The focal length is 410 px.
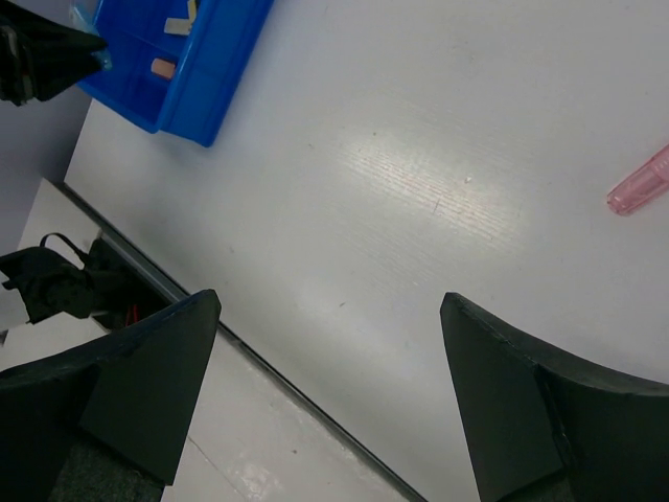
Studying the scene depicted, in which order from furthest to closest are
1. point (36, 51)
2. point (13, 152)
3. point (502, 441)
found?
point (13, 152)
point (36, 51)
point (502, 441)

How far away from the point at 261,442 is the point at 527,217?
1.219ft

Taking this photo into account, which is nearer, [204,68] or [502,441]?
[502,441]

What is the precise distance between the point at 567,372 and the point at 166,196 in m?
0.575

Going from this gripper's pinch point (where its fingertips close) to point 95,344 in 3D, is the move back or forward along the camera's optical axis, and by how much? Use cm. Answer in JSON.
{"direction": "back", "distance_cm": 5.4}

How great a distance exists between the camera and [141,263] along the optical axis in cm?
57.2

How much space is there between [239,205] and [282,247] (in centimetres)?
8.4

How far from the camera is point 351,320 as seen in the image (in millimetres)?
424

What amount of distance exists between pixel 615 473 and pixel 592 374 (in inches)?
0.80

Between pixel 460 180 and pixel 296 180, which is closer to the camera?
pixel 460 180

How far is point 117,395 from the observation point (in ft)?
0.284

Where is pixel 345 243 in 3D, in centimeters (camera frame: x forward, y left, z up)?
(43.1, -0.2, 0.5)

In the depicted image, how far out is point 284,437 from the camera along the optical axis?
45.0 centimetres

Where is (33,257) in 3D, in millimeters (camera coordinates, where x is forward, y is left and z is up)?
(480, 366, -12)

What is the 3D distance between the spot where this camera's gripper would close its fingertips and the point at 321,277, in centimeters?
29.5

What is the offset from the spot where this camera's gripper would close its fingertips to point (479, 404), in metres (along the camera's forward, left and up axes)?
(-0.041, -0.042, -0.022)

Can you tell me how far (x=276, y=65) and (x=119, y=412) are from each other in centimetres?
47.2

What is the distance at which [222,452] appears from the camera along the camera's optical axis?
1.619 ft

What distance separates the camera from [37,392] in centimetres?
6.5

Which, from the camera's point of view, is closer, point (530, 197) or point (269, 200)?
point (530, 197)

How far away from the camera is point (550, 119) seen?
0.345m

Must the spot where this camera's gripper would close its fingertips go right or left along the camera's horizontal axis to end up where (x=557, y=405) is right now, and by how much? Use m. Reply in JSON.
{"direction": "right", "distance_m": 0.041}

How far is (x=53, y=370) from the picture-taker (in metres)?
0.076

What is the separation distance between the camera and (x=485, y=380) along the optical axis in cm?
10.3

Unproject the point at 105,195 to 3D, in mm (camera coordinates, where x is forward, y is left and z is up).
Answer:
(631, 370, 82)

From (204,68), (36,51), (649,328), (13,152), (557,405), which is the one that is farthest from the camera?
(13,152)

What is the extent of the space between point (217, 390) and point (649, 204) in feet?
1.569
